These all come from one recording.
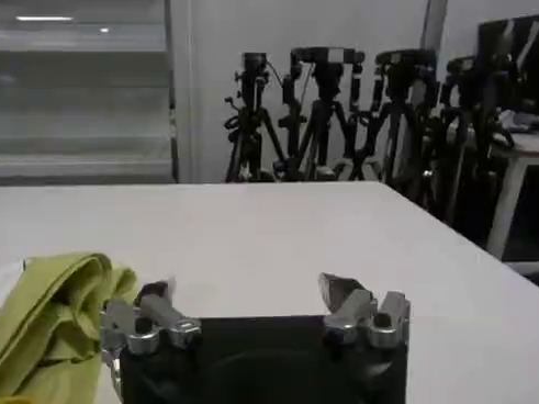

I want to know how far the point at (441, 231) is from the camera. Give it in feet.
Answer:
Approx. 1.8 feet.
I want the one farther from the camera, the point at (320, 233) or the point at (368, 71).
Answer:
The point at (368, 71).
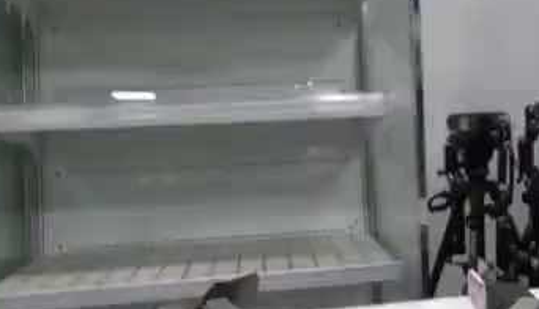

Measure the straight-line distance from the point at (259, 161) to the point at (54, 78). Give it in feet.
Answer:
Approx. 2.0 feet.
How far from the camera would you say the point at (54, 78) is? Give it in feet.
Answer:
Approx. 4.9 feet.
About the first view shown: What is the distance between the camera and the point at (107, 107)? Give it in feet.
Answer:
Approx. 4.6 feet.
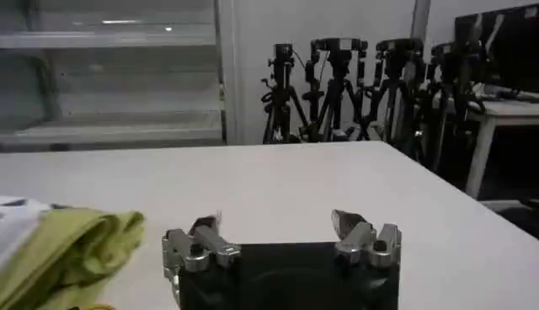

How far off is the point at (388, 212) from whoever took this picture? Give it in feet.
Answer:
Approx. 1.4 feet.
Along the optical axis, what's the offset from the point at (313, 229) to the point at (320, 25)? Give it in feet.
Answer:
Approx. 3.9 feet.
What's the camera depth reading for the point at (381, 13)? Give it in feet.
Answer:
Approx. 5.2 feet.
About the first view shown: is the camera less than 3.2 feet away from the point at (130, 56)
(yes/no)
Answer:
No.
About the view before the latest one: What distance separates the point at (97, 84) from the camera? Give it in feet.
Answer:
Approx. 4.9 feet.
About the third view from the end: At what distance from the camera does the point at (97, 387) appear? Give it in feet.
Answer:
Approx. 0.8 feet.
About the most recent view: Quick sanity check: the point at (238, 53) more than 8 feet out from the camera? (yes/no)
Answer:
No.
